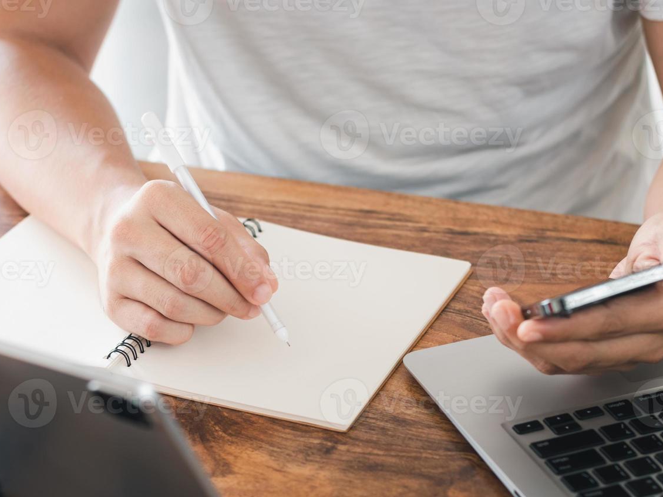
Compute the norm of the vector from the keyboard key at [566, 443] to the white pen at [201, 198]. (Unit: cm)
27.8
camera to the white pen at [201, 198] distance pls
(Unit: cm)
66.6
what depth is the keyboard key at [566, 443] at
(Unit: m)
0.547
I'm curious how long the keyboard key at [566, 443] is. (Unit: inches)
1.5
